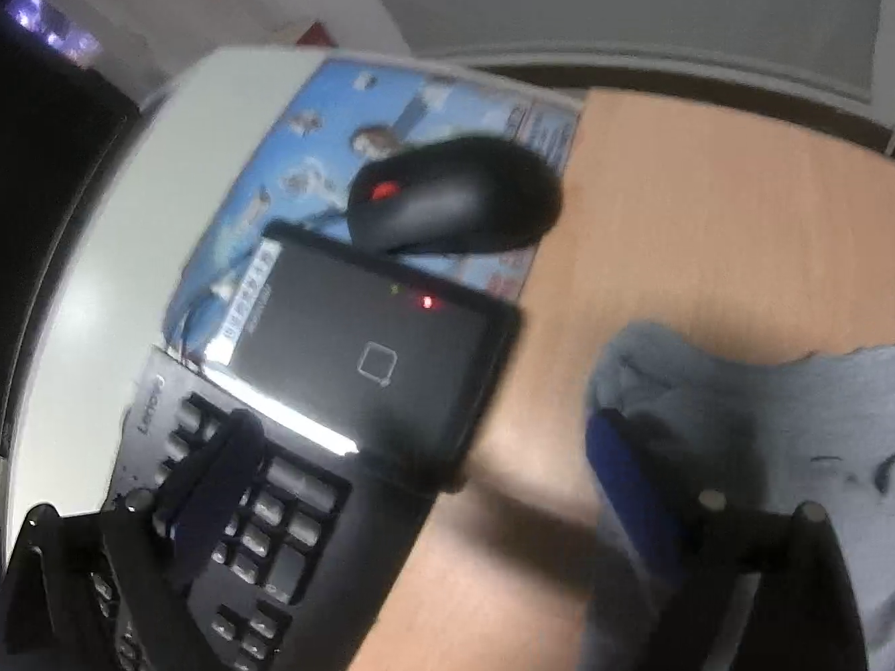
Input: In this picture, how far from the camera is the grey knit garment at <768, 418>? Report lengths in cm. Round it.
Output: Around 11 cm.
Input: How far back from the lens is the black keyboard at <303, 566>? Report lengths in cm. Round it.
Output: Around 15 cm.
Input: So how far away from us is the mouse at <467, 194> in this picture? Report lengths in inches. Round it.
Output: The camera is 7 in from the mouse at <467, 194>.
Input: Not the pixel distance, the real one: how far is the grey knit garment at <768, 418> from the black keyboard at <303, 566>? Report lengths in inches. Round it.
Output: Roughly 8 in.
